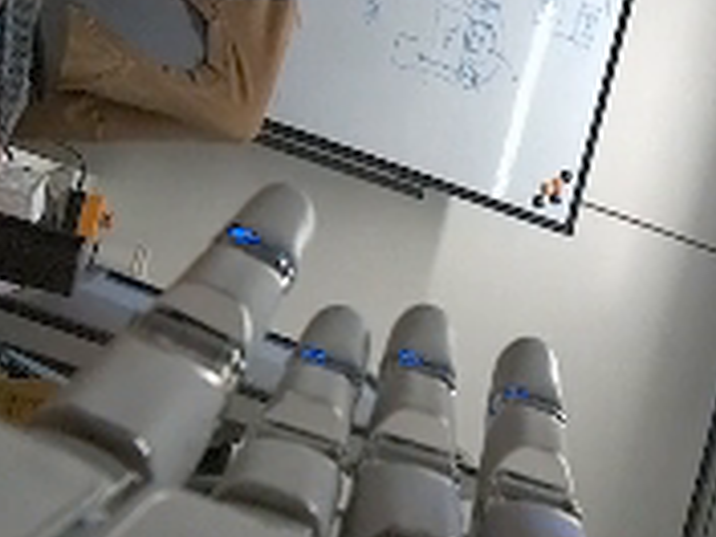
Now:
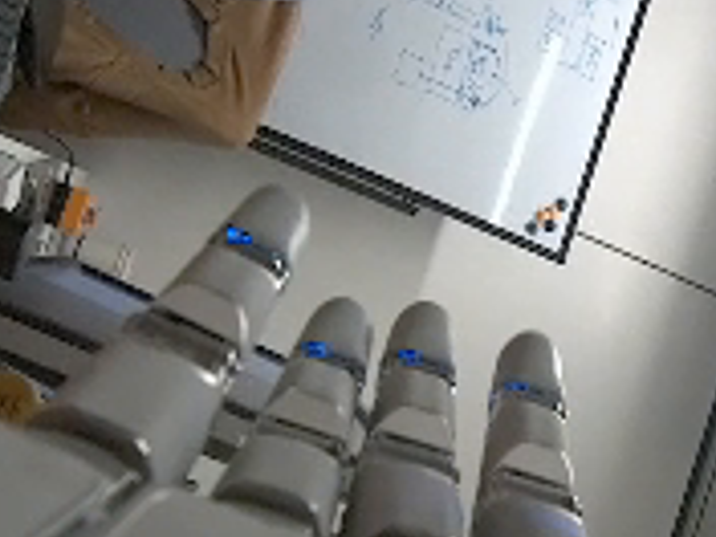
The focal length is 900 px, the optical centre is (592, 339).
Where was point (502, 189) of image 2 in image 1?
[504, 165]
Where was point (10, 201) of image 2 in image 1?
[35, 213]
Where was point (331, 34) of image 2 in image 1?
[329, 23]
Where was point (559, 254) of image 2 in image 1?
[566, 225]
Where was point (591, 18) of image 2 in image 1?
out of view
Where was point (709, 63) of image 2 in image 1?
[704, 23]
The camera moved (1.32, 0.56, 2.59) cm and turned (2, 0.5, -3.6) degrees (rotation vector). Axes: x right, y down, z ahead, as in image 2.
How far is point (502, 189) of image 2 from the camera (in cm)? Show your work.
Match in image 1: (504, 165)
Lens distortion: small, but non-square pixels can throw off triangulation
Depth ≈ 204.8 cm
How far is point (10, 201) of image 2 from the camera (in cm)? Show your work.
Match in image 1: (35, 213)
Lens distortion: small, but non-square pixels can throw off triangulation
Depth ≈ 106.4 cm
